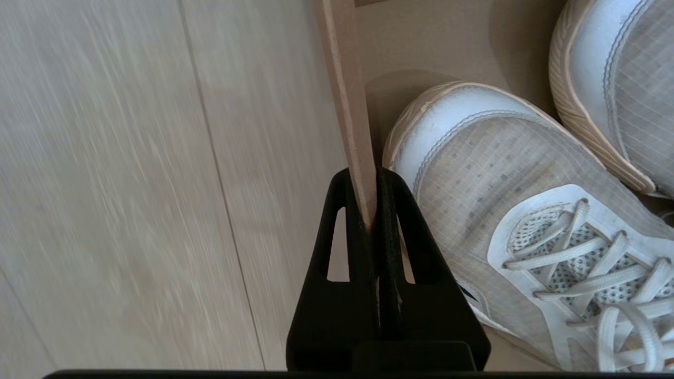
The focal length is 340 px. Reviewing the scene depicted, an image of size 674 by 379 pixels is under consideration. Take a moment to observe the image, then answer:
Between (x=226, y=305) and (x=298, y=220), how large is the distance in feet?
0.362

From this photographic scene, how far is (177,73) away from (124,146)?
74mm

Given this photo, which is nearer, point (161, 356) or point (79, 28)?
point (79, 28)

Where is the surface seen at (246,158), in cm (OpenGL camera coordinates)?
(-7.2, 2.8, -26.9)

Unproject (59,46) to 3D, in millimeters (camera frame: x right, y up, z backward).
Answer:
(-201, 107, -244)

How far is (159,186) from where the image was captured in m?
0.278

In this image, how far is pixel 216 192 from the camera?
0.279 m

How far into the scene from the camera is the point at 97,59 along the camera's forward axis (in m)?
0.246

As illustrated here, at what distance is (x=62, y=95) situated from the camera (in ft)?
0.839

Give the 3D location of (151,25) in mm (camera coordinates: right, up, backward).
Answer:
(-130, 119, -238)

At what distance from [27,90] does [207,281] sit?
0.664ft

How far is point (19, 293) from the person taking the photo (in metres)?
0.314

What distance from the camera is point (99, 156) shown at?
271 mm

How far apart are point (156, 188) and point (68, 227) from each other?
9.1cm

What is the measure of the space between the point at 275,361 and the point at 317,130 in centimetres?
23.3

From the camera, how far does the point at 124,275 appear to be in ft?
1.005

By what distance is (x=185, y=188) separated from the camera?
0.278m

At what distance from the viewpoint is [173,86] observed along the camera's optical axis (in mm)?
251

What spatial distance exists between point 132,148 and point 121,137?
0.037 ft
